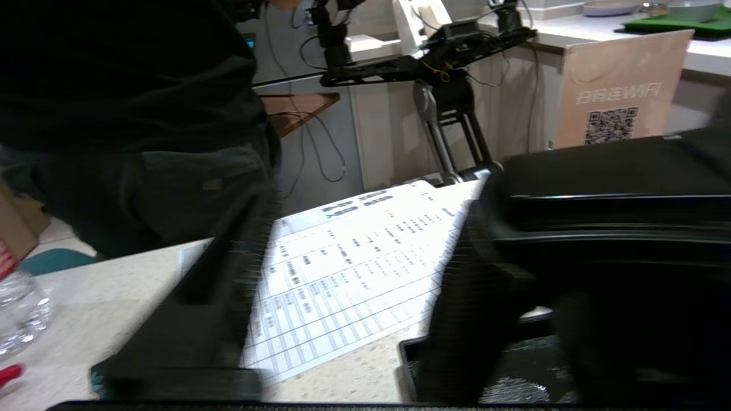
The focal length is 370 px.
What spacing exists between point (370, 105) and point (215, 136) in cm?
115.9

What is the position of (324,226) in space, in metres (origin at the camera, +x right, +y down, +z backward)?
(-0.048, 0.018, -0.415)

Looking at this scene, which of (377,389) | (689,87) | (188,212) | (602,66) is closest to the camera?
(377,389)

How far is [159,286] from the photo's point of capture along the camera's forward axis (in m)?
0.357

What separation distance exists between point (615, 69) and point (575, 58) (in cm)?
4.0

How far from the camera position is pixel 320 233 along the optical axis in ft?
1.325

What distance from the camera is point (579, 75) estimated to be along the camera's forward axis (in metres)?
0.326

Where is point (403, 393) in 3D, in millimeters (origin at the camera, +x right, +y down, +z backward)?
(24, 118, -238)

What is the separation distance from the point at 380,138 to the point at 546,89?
0.716 metres

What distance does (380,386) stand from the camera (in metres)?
0.244

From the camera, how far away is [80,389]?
0.267 meters

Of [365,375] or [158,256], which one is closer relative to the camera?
[365,375]

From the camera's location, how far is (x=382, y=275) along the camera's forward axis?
0.337 meters

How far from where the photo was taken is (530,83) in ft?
5.235

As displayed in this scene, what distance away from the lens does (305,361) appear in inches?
10.53

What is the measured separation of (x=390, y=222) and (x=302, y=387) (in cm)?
20.3

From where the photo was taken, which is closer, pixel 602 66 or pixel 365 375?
pixel 365 375

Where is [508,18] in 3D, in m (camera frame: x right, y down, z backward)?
(0.513, -0.697, -1.329)

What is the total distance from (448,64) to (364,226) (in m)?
0.971

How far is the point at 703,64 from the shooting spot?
0.897m

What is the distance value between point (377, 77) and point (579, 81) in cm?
108.0

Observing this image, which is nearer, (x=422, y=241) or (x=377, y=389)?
(x=377, y=389)

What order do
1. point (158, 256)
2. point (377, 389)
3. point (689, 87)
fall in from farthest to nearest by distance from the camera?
1. point (689, 87)
2. point (158, 256)
3. point (377, 389)
